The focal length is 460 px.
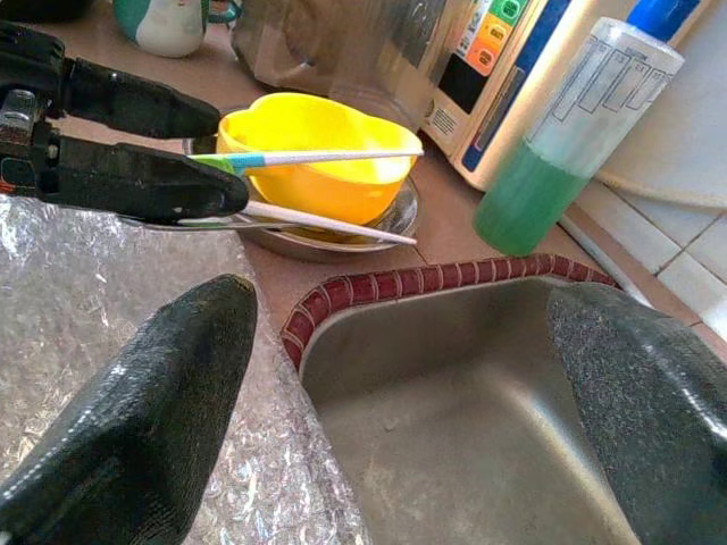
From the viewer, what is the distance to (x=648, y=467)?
6.8cm

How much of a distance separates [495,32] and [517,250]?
176 millimetres

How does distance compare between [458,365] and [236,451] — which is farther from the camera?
[458,365]

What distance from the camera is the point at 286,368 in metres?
0.204

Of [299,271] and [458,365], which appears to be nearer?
[299,271]

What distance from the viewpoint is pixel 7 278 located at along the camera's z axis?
7.68 inches

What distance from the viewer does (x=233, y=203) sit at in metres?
0.179

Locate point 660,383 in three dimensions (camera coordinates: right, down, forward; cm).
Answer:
(4.4, 1.7, 6.6)

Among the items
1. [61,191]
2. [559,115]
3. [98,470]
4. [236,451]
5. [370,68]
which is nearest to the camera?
[98,470]

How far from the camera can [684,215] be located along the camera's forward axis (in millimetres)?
423

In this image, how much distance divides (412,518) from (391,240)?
229mm

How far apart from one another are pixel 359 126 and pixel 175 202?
0.194 metres

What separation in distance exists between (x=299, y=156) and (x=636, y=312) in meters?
0.192

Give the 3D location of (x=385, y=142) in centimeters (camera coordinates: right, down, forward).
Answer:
(1.7, -9.0, 33.0)

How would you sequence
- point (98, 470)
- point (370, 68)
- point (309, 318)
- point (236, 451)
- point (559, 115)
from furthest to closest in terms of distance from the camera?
1. point (370, 68)
2. point (559, 115)
3. point (309, 318)
4. point (236, 451)
5. point (98, 470)

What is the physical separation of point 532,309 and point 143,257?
324mm

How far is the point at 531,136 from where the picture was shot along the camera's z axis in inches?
13.24

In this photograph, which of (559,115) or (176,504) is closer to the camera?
(176,504)

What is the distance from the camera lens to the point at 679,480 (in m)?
0.063

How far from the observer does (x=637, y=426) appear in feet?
0.231

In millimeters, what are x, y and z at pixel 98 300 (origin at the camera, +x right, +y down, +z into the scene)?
(-116, 15, 200)

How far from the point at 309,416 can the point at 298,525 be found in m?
0.042

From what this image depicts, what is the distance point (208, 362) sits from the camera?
7.3 cm
